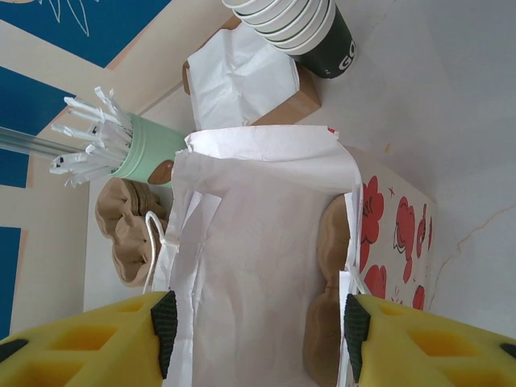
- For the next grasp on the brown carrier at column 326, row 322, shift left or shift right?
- Right
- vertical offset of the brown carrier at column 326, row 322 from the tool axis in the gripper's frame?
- 8.3in down
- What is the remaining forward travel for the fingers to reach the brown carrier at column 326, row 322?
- Around 7.0in
